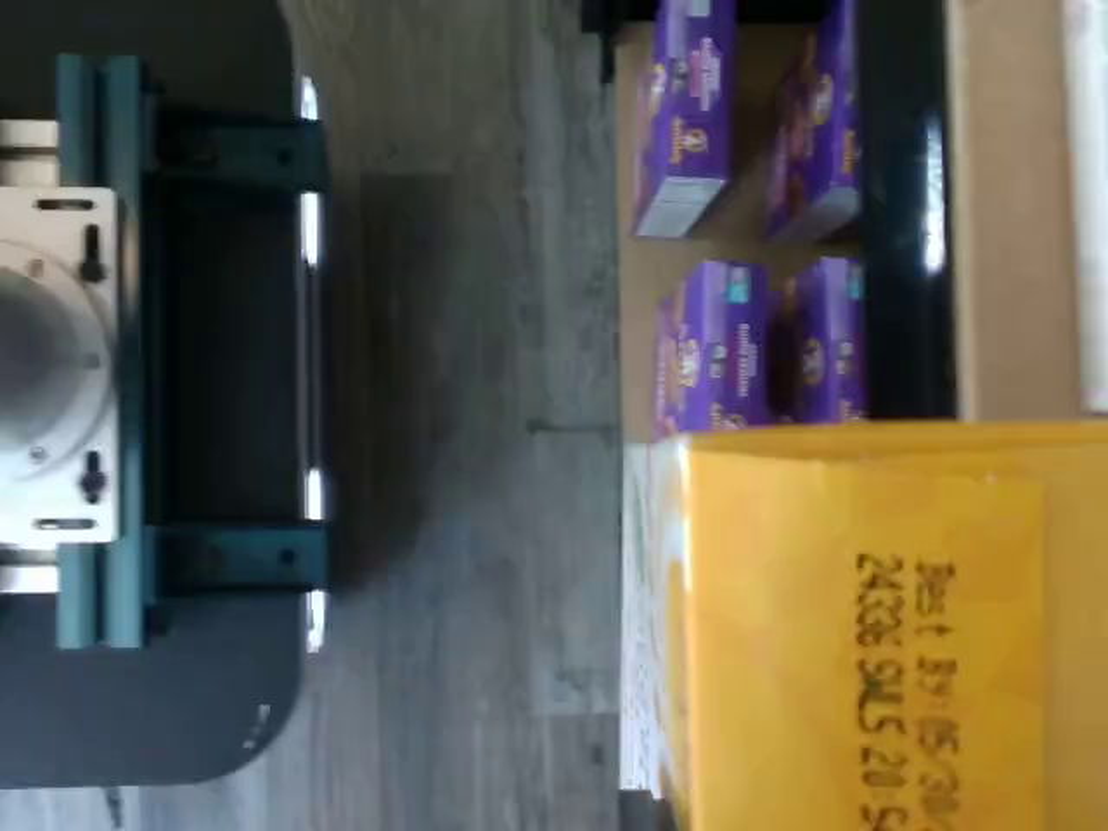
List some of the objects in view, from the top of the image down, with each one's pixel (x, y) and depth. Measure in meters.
- purple box: [686, 104]; 0.717 m
- purple box: [814, 193]; 0.781 m
- purple box: [828, 296]; 0.730 m
- purple box: [712, 373]; 0.716 m

